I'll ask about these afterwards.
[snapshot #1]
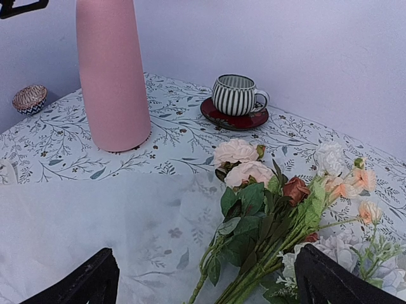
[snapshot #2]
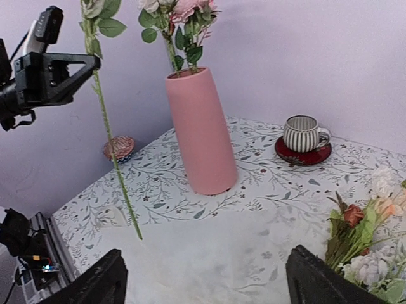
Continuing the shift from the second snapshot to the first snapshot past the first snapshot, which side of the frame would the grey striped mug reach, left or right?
Left.
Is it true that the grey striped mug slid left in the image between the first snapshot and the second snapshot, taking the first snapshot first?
No.
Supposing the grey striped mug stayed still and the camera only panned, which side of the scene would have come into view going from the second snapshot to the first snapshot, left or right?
Right.
